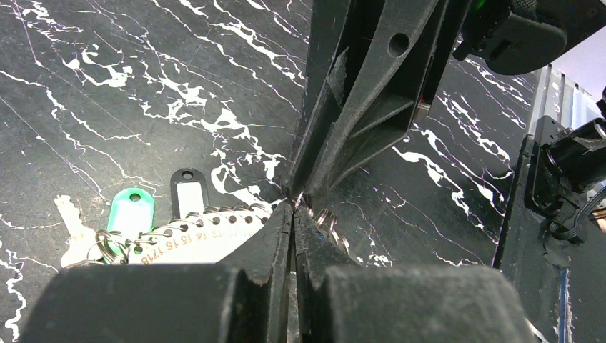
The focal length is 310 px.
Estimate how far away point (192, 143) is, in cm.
21.7
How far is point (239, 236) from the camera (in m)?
0.153
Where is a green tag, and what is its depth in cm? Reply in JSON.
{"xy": [131, 214], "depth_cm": 17.5}
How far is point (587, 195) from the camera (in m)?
0.350
